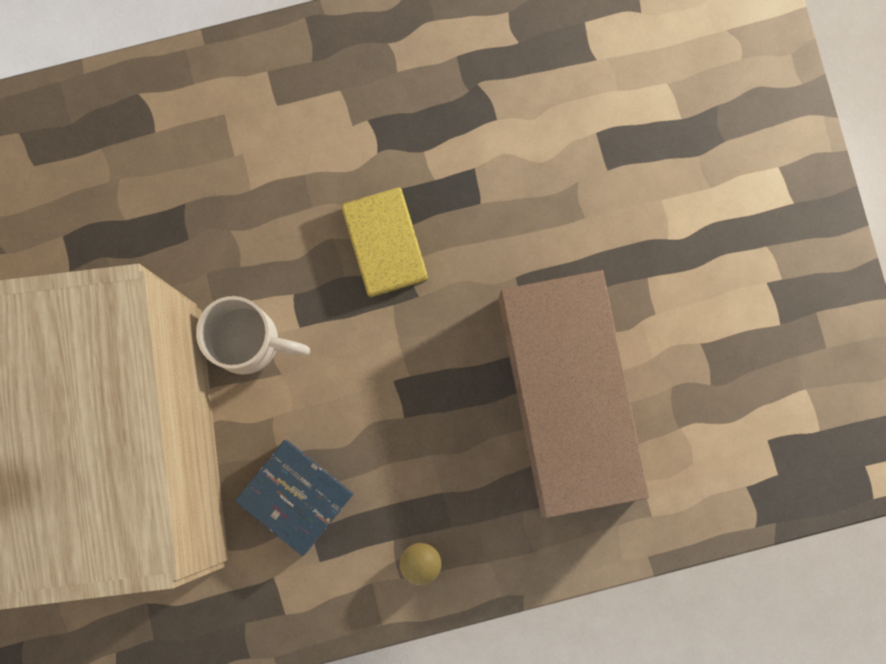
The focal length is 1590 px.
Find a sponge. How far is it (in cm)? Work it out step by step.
Location: (384, 242)
Endpoints: (370, 195), (398, 288)
Apparent size = sqrt((398 - 370)^2 + (288 - 195)^2) = 97 px
Real size ≈ 9.6 cm
Distance = focal length * real size / apparent size = 1590 * 9.6 / 97 = 157.4 cm
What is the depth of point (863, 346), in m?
1.56
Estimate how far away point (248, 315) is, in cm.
155.9
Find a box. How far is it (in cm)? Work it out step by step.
Location: (294, 497)
Endpoints: (259, 469), (328, 525)
Apparent size = sqrt((328 - 259)^2 + (525 - 469)^2) = 89 px
Real size ≈ 8.4 cm
Distance = focal length * real size / apparent size = 1590 * 8.4 / 89 = 150.1 cm
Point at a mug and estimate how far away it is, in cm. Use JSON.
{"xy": [240, 336], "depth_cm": 155.7}
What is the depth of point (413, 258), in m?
1.54
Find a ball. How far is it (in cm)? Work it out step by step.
Location: (420, 564)
Endpoints: (406, 549), (434, 578)
Apparent size = sqrt((434 - 406)^2 + (578 - 549)^2) = 40 px
Real size ≈ 3.8 cm
Distance = focal length * real size / apparent size = 1590 * 3.8 / 40 = 151.1 cm
